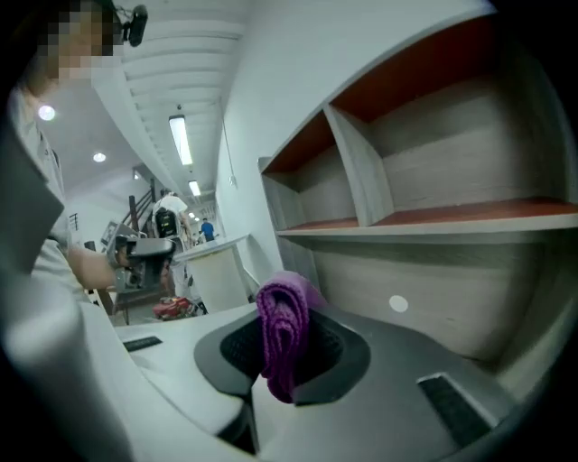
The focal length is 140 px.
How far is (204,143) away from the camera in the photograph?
2.03 m

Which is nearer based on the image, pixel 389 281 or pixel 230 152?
pixel 389 281

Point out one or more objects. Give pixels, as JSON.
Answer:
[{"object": "cloth", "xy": [284, 334]}]

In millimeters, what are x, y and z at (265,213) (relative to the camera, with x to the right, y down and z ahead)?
(-145, -102, 824)

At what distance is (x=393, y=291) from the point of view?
267 millimetres

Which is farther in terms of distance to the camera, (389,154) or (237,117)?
(237,117)

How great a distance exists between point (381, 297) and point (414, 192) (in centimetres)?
26.5

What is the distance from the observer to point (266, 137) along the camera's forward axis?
591 mm

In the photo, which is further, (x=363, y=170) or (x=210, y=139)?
(x=210, y=139)

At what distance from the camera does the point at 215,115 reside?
4.920ft

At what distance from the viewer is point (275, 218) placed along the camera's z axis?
1.463ft

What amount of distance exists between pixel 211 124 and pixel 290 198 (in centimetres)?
228.2

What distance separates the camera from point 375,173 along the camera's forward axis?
0.21 meters

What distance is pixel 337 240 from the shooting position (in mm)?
386

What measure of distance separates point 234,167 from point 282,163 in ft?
3.54

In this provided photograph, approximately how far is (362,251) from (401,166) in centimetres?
21.6

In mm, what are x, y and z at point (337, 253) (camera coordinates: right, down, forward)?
(147, 72, 404)

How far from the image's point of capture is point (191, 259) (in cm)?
64.5
